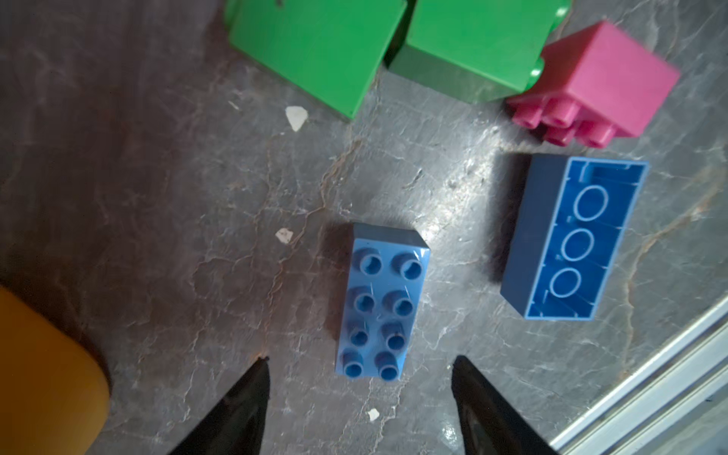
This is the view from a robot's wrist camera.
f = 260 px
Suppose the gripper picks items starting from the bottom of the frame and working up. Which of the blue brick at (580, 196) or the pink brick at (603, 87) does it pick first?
the blue brick
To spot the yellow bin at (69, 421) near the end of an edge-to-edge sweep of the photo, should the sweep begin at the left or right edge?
right
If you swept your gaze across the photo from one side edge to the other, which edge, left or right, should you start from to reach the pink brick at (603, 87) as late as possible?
left
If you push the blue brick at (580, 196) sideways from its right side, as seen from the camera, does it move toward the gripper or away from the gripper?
toward the gripper
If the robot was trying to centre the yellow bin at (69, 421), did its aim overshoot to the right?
yes
